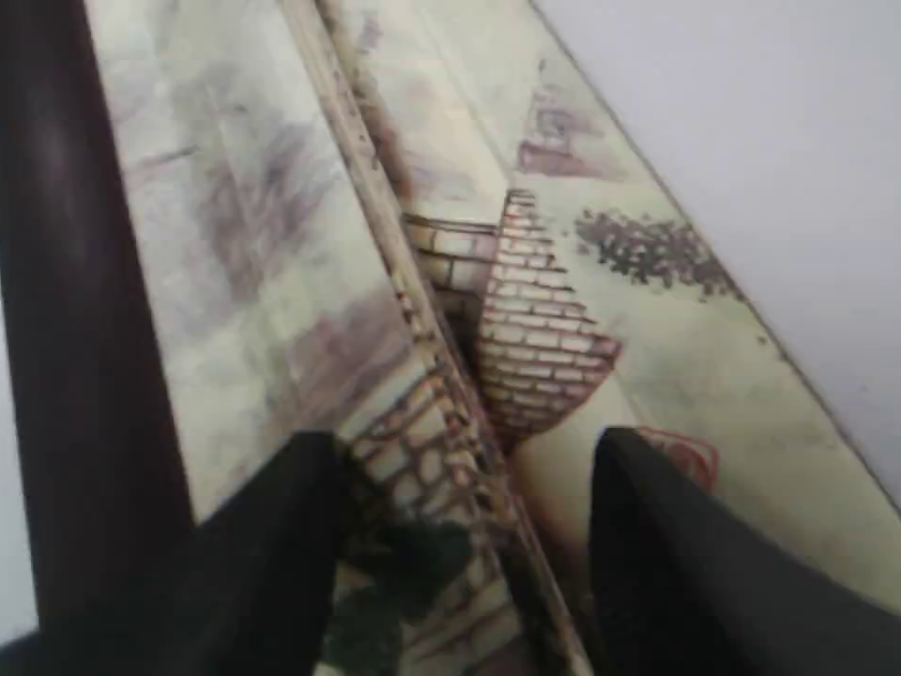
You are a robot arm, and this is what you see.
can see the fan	Yes.
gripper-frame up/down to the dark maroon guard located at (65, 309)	2.3 centimetres up.
